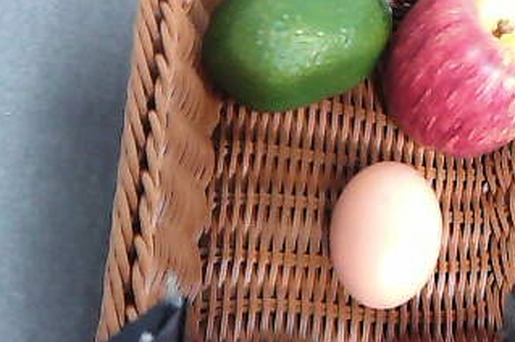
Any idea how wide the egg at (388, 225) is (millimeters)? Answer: 42 mm
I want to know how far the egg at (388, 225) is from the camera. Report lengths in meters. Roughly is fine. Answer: 0.28 m
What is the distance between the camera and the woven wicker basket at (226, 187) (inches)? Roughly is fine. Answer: 12 in
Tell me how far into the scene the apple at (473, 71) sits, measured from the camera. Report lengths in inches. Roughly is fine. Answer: 11 in
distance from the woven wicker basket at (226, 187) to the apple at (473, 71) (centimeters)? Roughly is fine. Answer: 11 cm
